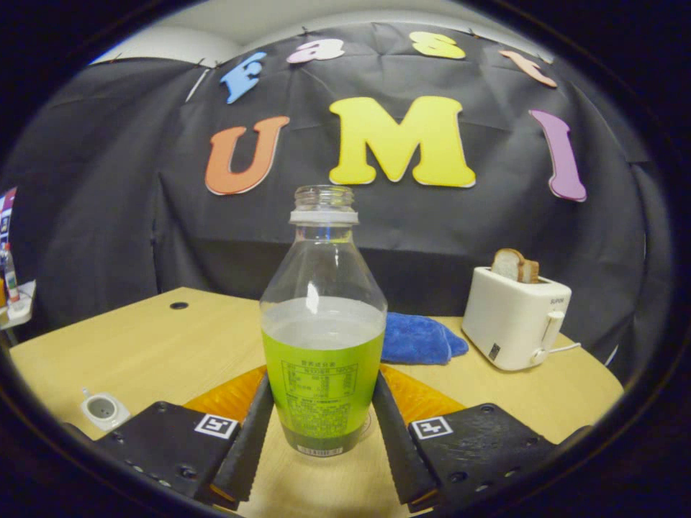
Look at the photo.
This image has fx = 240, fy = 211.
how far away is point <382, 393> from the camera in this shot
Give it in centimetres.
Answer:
9.8 centimetres
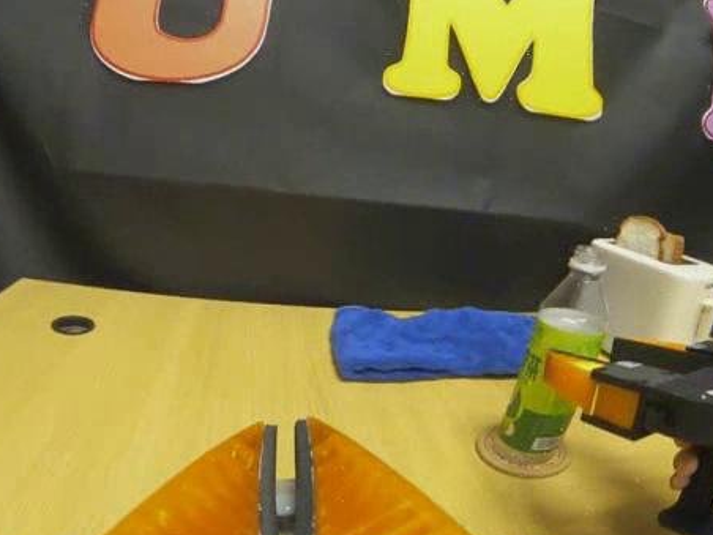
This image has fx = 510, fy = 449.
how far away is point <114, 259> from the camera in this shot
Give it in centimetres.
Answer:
65.3 centimetres
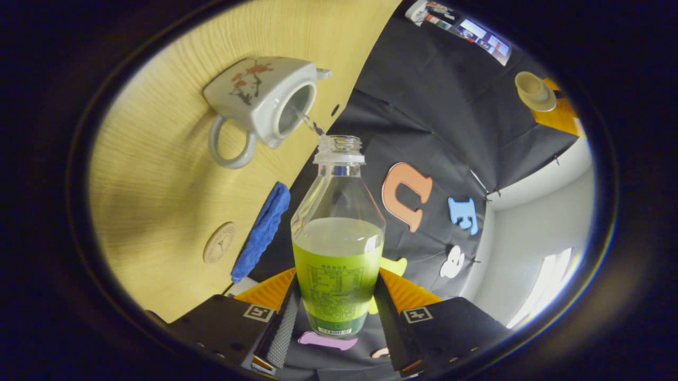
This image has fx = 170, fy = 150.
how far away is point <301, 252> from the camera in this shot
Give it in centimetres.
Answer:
9.5 centimetres
